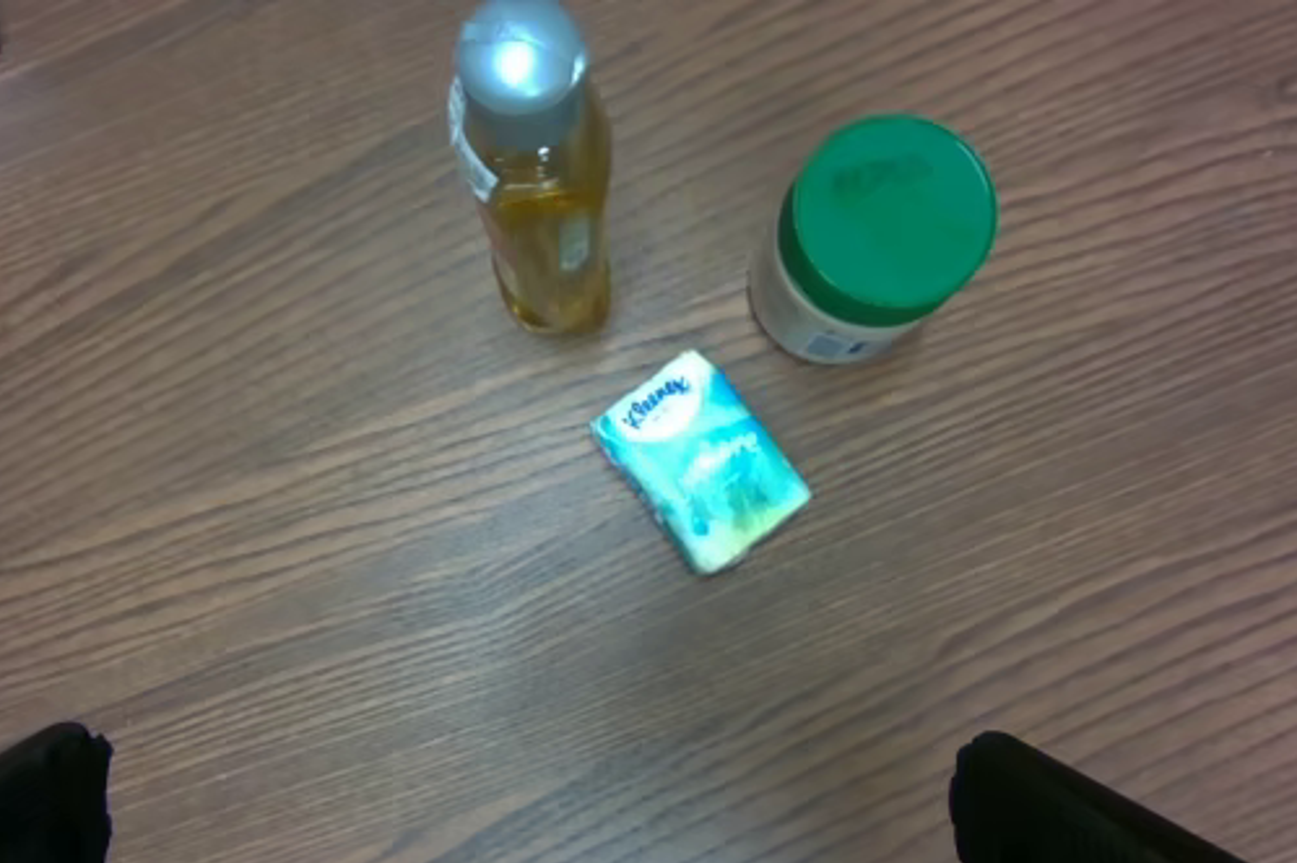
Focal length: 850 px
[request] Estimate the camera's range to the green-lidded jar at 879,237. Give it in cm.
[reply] Roughly 26.9 cm
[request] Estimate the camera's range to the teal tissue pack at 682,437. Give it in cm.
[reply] Roughly 32.1 cm
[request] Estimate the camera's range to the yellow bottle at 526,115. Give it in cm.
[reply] Roughly 20.4 cm
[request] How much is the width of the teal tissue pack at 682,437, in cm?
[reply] Roughly 5.1 cm
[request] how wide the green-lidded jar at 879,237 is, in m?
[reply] Roughly 0.062 m
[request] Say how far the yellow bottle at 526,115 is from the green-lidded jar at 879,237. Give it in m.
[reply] Roughly 0.129 m
